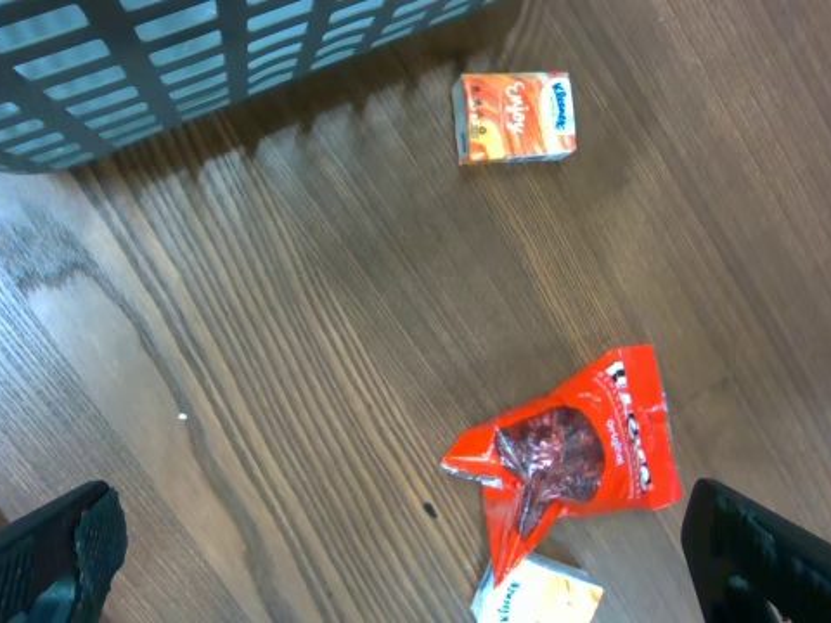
- The small orange carton @ 513,106: offset from the fingertips, in the hand frame (centimeters)?
= 6.9 to the right, 3.4 up, 30.0 forward
- Quick one: is the red crinkly snack bag @ 570,457 leftward of the tool tip? Reply YES or NO.
= NO.
- Robot, how far forward along the gripper's pointing direction is the red crinkly snack bag @ 570,457 from your fingertips (centimeters)?
= 19.9
